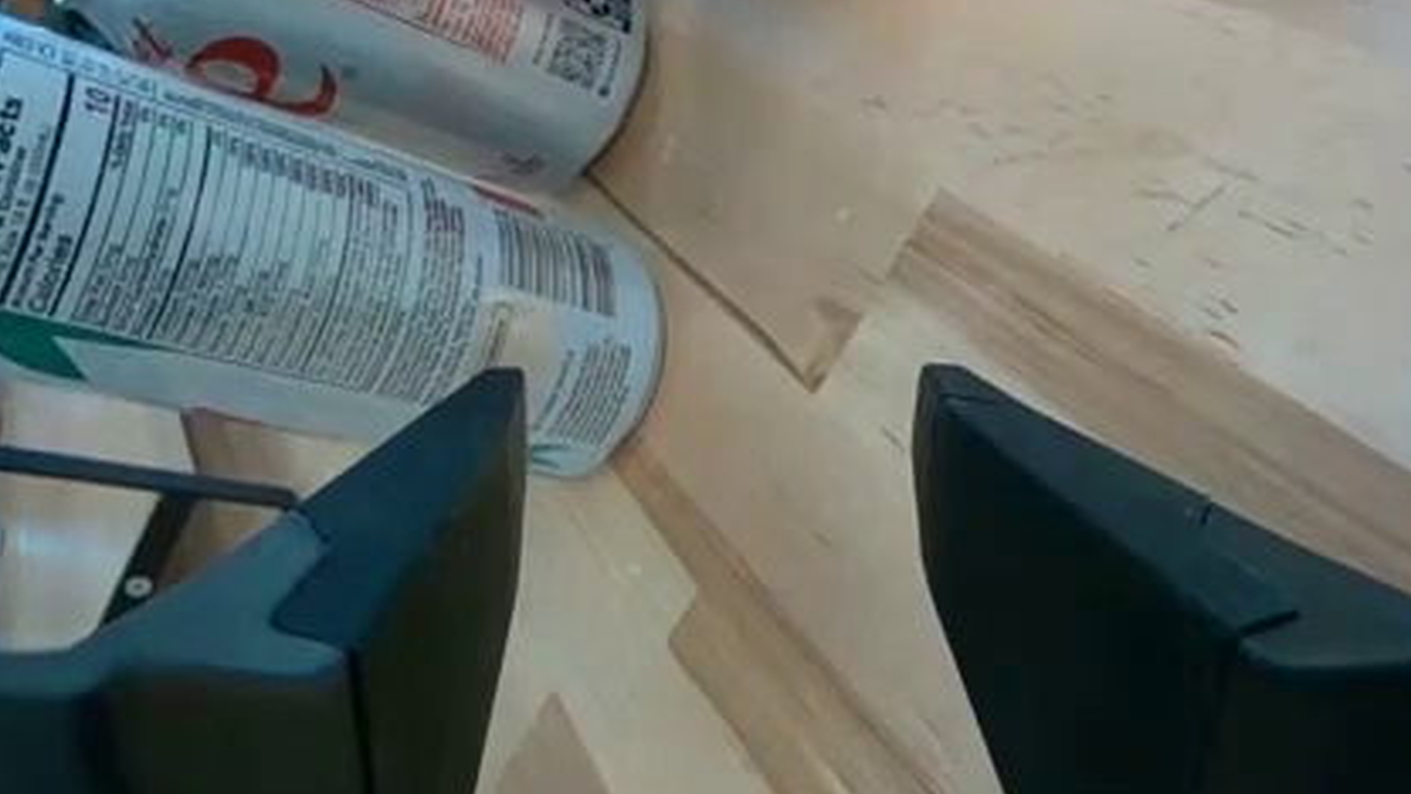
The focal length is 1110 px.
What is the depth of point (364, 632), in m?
0.062
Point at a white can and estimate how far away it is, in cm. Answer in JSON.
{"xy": [55, 222], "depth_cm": 16.5}
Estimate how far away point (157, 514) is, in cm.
33.8
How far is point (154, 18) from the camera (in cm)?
21.4
